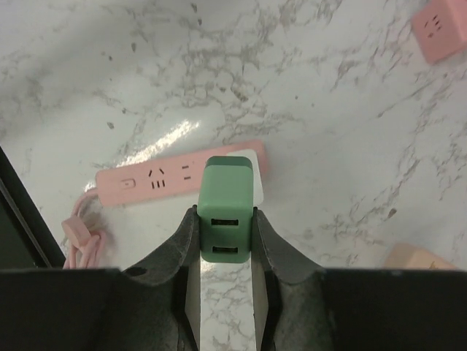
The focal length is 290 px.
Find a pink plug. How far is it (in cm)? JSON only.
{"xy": [440, 25], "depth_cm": 31.0}
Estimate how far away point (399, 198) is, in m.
0.35
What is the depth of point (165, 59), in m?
0.36
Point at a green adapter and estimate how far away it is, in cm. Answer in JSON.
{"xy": [226, 193], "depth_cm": 14.0}
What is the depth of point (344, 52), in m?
0.35
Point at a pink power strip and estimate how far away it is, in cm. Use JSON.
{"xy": [156, 178], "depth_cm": 33.3}
